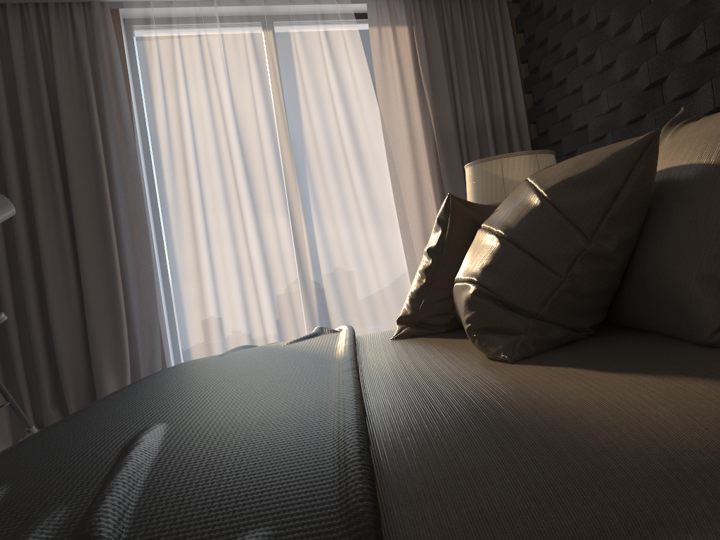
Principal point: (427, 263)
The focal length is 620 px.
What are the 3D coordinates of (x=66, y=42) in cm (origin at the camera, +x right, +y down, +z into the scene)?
(-200, -122, 342)

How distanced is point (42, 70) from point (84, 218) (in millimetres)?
832

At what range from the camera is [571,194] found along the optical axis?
122cm

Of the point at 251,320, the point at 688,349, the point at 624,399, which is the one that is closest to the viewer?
the point at 624,399

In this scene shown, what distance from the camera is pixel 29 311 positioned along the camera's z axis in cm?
324

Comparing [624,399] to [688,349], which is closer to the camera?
[624,399]

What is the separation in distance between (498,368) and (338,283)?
280cm

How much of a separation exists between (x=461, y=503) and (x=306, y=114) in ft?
11.3

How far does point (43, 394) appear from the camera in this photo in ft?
10.6

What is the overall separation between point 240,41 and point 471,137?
5.03 ft

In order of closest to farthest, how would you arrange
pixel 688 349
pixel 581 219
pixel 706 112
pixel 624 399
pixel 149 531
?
pixel 149 531 → pixel 624 399 → pixel 688 349 → pixel 581 219 → pixel 706 112

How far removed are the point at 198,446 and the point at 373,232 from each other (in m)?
3.15

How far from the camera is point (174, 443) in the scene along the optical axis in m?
0.86

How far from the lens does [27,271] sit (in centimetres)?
325

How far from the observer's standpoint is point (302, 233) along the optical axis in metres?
3.74

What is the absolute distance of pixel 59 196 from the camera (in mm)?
3325

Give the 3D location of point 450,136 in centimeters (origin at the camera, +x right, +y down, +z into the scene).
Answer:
(15, -83, 400)

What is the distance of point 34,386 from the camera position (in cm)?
329

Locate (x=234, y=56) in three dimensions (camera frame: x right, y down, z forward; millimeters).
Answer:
(-1148, -1230, 3672)

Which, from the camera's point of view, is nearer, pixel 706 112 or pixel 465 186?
pixel 706 112

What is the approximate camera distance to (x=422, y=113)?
3966 mm

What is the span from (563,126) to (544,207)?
8.07ft

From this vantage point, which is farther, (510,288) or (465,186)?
(465,186)
